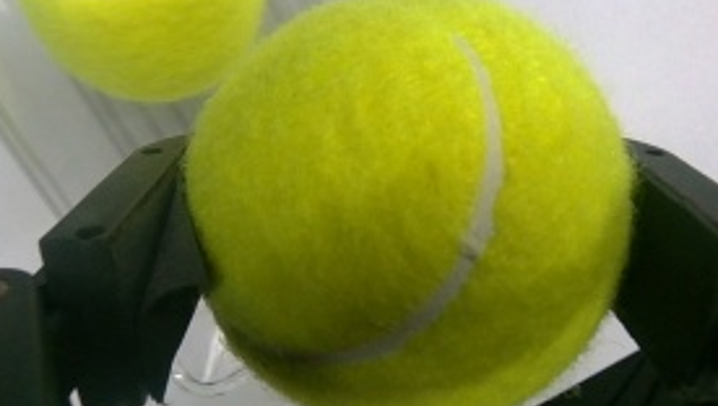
1. Roughly how far is the spot at <110, 284> from the spot at <381, 139> in the actual scene? Report lengths in cm. A rough figure will do.
about 4 centimeters
2. Based on this photo, what's the distance between the spot at <466, 214> and the spot at <100, 136>? Report lengths in cm. A rough figure will do.
about 19 centimeters
3. Identify the one closer to the camera: the spot at <29, 253> or the spot at <102, 303>.
the spot at <102, 303>
